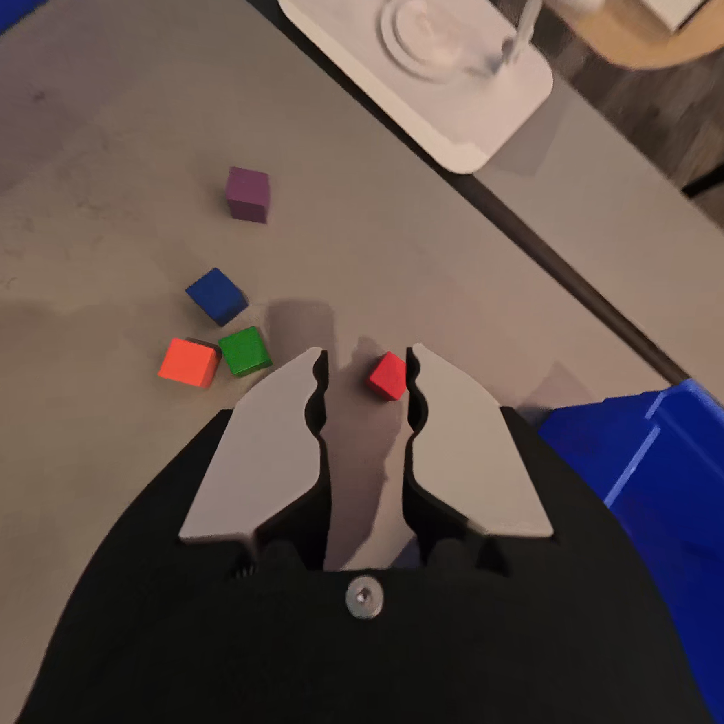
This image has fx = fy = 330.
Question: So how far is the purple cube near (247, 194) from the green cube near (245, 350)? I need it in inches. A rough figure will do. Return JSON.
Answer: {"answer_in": 4}

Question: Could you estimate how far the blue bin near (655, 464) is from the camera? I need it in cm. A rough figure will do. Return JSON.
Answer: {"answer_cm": 23}

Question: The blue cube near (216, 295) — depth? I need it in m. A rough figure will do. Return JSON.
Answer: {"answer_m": 0.21}

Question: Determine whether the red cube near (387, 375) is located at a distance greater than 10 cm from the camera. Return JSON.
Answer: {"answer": true}

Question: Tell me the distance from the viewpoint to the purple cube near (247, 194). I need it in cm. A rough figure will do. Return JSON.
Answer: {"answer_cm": 23}

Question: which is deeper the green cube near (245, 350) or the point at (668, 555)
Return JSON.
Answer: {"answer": "point at (668, 555)"}

